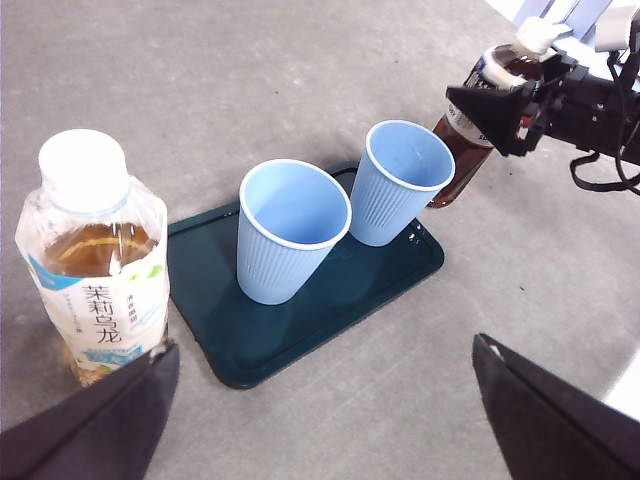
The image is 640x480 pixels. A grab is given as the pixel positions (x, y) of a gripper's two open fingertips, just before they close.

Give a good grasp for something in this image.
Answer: [[232, 201], [327, 270]]

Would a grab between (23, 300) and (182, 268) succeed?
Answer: No

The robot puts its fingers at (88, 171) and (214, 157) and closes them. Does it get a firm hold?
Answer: No

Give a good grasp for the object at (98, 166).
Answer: [[5, 254], [173, 167]]

